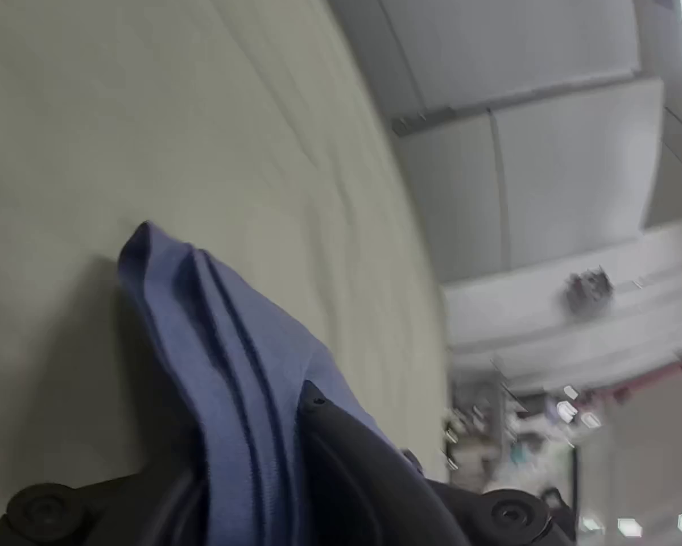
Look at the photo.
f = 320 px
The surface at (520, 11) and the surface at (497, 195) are 94.1 cm apart.
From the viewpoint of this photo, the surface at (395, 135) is 141.9 cm away.
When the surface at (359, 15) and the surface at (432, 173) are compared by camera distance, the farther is the surface at (432, 173).
